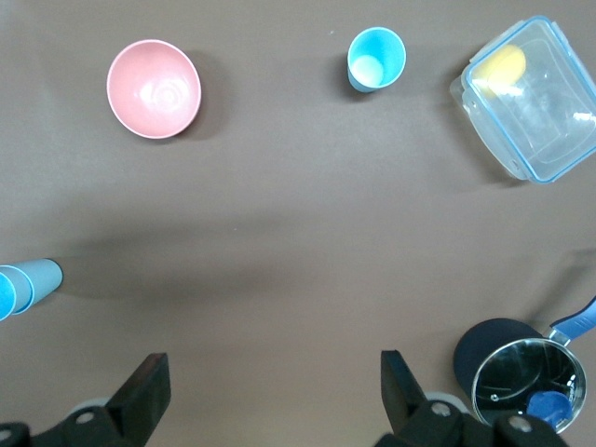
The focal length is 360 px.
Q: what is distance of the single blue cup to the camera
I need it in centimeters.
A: 53.9 cm
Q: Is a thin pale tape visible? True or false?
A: false
